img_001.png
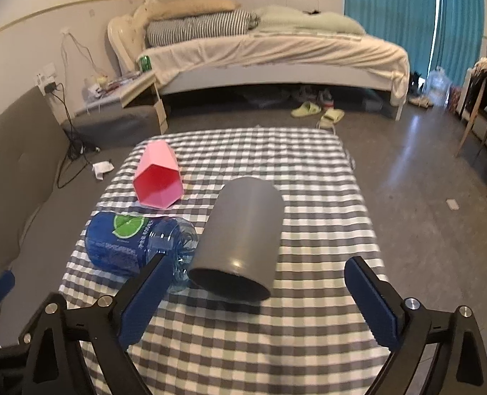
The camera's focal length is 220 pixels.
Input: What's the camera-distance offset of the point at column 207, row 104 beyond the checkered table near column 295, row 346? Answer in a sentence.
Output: Seen from the camera, the point at column 207, row 104 lies further off than the checkered table near column 295, row 346 by about 1573 millimeters.
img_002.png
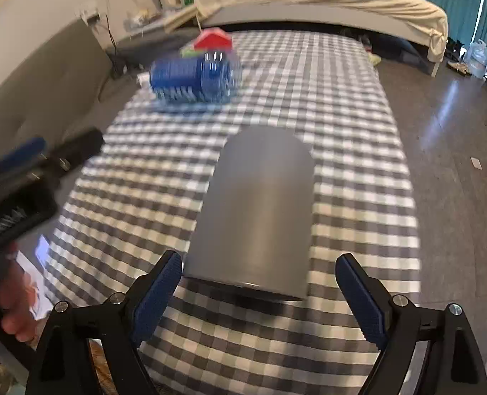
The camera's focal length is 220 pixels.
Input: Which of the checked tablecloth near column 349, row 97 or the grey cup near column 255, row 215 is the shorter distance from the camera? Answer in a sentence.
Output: Looking at the checked tablecloth near column 349, row 97 and the grey cup near column 255, row 215, the camera sits closer to the grey cup.
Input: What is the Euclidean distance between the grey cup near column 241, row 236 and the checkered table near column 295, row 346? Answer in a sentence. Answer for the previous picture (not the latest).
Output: The checkered table near column 295, row 346 lies at a distance from the grey cup near column 241, row 236 of about 109 millimeters.
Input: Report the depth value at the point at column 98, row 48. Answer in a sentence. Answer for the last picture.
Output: The point at column 98, row 48 appears at a camera distance of 730 millimeters.
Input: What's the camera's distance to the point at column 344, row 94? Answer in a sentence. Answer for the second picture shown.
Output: Along the camera's viewing axis, the point at column 344, row 94 is 239 millimeters out.
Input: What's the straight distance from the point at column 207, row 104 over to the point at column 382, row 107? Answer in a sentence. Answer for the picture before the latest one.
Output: distance from the point at column 207, row 104 to the point at column 382, row 107 is roughly 1501 millimeters
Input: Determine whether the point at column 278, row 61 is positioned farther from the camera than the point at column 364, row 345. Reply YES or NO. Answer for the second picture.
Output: YES
